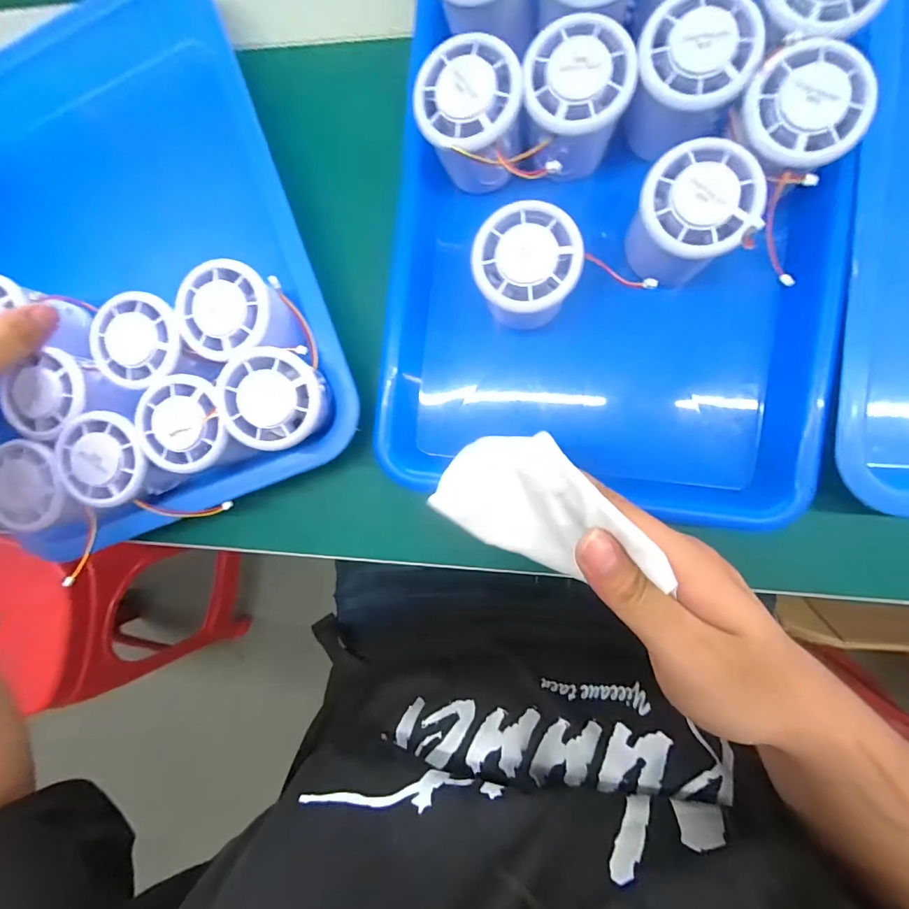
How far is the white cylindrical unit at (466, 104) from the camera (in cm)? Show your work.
Edges: (466, 33), (466, 193)
Real size ≈ 9.0 cm
Size in the image = 193 - 33 = 160 px
Focal length ≈ 460 px
Distance = focal length * real size / size in the image = 460 * 9.0 / 160 = 25.9 cm
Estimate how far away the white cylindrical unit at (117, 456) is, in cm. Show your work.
Edges: (80, 415), (158, 493)
Real size ≈ 7.0 cm
Size in the image = sqrt((158 - 80)^2 + (493 - 415)^2) = 110 px
Distance = focal length * real size / size in the image = 460 * 7.0 / 110 = 29.3 cm
